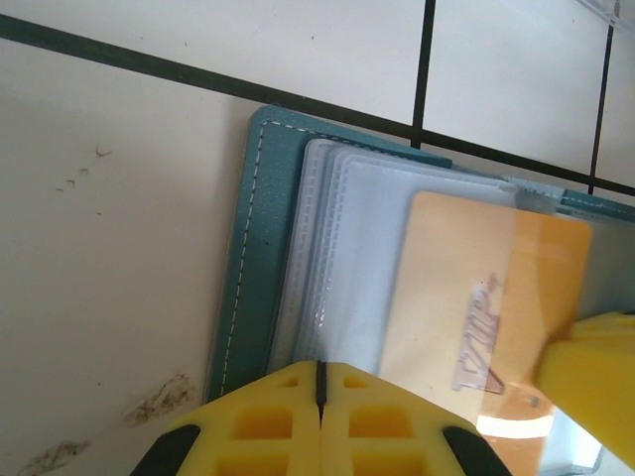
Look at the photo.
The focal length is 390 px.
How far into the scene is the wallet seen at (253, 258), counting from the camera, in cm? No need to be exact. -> 9 centimetres
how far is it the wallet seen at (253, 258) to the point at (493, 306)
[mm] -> 68 millimetres
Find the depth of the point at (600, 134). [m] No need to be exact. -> 0.16 metres
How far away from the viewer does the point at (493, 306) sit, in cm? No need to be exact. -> 11 centimetres
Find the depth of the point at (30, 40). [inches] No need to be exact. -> 3 inches
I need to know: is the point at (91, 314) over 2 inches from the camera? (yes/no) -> yes
